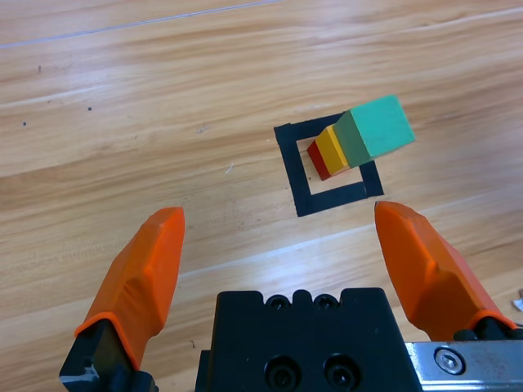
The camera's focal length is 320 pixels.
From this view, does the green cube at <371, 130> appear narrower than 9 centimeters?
yes

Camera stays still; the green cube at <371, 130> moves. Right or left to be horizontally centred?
left

